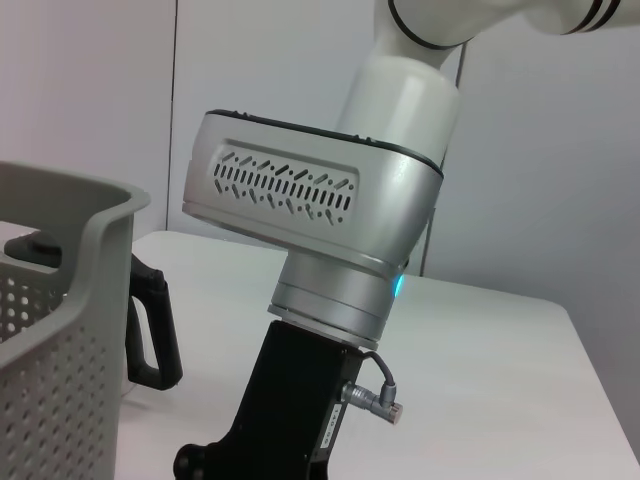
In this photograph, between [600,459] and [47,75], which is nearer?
[600,459]

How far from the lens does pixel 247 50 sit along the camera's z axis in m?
0.83

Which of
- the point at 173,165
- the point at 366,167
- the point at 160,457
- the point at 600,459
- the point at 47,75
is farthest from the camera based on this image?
the point at 173,165

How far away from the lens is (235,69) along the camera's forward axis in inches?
33.13

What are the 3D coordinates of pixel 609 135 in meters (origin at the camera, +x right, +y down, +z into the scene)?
(0.371, -0.136, 0.772)

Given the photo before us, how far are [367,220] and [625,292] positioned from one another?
0.70 meters

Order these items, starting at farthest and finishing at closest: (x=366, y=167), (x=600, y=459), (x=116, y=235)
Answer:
(x=600, y=459) > (x=116, y=235) > (x=366, y=167)

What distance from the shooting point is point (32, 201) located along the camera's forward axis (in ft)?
1.17

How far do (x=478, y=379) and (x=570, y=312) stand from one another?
1.053 feet

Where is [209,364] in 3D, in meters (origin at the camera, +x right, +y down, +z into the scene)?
(-0.093, 0.108, 0.545)

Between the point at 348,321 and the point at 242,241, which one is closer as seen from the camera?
the point at 348,321

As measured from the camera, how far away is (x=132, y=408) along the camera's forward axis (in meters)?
0.47

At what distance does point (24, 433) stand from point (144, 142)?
0.63 meters

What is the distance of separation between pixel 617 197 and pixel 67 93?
2.207 ft

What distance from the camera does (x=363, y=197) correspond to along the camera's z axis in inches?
9.62

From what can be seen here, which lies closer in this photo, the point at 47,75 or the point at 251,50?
the point at 47,75

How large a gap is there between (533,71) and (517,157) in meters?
0.11

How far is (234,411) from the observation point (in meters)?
0.48

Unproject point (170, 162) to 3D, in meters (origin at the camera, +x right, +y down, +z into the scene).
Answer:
(-0.210, -0.119, 0.895)

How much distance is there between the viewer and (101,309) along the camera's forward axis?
11.63 inches

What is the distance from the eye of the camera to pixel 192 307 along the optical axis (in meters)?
0.66

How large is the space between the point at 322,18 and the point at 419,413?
1.744 ft

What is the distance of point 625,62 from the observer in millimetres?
749
